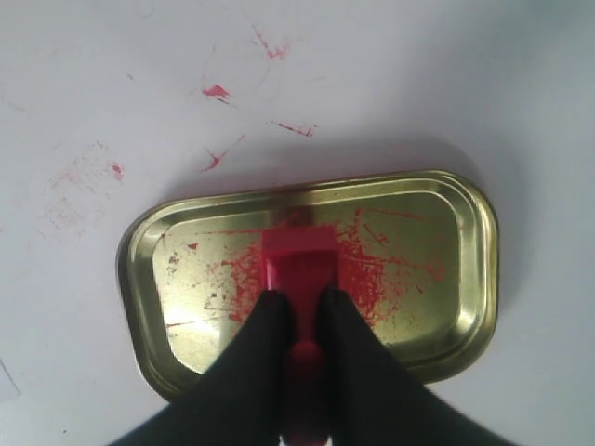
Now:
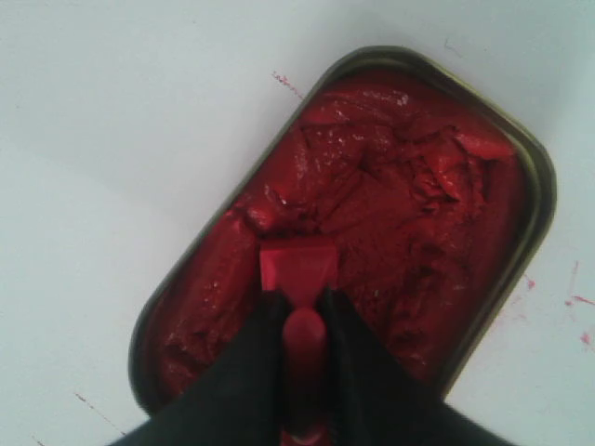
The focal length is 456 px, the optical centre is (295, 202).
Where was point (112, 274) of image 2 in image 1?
out of view
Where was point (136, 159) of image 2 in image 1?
out of view
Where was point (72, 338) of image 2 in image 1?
out of view
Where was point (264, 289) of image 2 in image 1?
on the gripper
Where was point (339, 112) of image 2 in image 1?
out of view
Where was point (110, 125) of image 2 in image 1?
out of view
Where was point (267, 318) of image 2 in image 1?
on the gripper
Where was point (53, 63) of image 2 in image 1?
out of view
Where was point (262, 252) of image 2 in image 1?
moved
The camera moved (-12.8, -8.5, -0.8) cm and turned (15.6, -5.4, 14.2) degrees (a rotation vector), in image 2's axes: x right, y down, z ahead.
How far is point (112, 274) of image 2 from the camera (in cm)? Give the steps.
Match in image 1: out of view, so can't triangulate
Depth by eye ≈ 17.0 cm
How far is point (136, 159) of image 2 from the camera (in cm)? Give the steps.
Match in image 1: out of view, so can't triangulate
Depth by eye ≈ 17.0 cm
